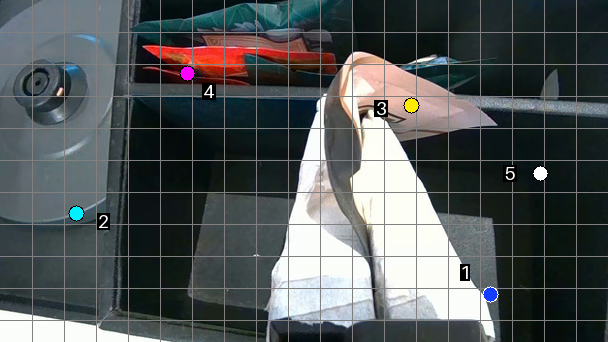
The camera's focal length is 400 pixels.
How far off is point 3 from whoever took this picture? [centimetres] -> 11.3
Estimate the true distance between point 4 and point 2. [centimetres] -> 10.8
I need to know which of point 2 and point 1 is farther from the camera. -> point 2
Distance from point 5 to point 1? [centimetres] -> 6.0
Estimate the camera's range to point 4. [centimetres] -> 15.9
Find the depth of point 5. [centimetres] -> 17.3
